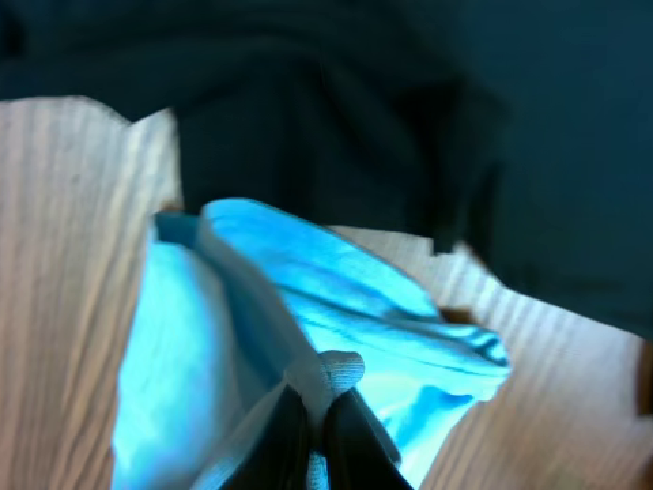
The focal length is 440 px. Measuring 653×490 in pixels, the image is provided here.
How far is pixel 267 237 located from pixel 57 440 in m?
0.158

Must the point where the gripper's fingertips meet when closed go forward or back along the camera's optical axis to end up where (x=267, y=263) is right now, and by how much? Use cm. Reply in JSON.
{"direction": "forward", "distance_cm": 10.7}

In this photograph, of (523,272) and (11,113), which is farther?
(523,272)

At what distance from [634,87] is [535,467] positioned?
0.222 m

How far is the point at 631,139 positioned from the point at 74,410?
0.305m

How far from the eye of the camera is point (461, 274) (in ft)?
0.735

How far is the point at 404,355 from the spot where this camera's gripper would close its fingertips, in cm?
12.6

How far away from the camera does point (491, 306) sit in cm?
23.3

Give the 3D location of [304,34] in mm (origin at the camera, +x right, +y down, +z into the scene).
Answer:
(-8, -71, 148)

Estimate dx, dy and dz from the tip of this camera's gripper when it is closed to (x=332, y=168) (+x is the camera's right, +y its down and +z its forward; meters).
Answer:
(0.005, -0.065, 0.083)

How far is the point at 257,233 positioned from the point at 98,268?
76mm

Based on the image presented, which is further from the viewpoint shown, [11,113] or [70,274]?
[70,274]

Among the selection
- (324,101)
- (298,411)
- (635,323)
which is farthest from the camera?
(635,323)

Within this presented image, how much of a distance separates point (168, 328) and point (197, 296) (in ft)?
0.081

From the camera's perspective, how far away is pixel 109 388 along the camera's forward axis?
220 mm

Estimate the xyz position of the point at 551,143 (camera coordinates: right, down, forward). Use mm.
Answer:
(105, -47, 206)

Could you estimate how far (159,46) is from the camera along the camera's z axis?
13.3 cm

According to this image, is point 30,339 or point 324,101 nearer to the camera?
point 324,101

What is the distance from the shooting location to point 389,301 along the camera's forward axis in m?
0.216

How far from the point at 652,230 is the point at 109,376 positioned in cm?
28.5

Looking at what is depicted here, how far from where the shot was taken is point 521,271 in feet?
0.732

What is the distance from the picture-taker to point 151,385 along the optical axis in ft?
0.652

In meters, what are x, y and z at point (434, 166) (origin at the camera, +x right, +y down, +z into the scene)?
(0.042, -0.030, 0.172)

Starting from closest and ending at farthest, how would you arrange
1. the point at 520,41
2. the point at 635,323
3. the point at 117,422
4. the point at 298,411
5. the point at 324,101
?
the point at 298,411, the point at 324,101, the point at 520,41, the point at 117,422, the point at 635,323

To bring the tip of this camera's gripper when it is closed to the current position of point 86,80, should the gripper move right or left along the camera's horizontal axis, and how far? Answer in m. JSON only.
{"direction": "left", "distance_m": 0.073}

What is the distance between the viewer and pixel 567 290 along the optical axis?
0.232 metres

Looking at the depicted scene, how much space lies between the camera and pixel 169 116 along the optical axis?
183 mm
